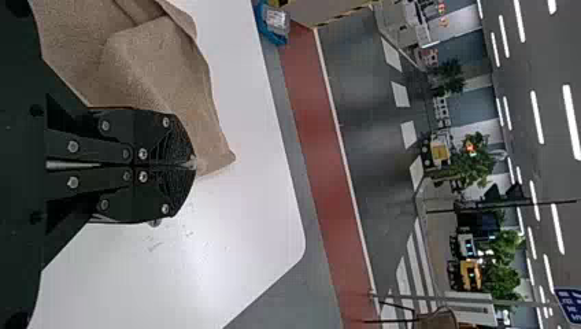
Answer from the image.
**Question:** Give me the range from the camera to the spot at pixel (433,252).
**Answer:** The spot at pixel (433,252) sits about 678.8 centimeters away.

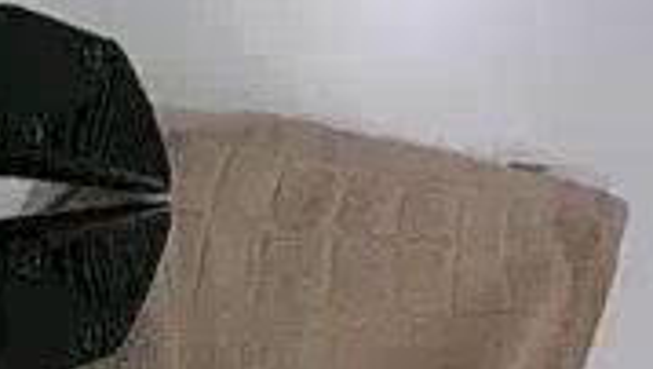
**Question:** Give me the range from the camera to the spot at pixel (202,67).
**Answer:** The spot at pixel (202,67) sits about 30.3 centimeters away.

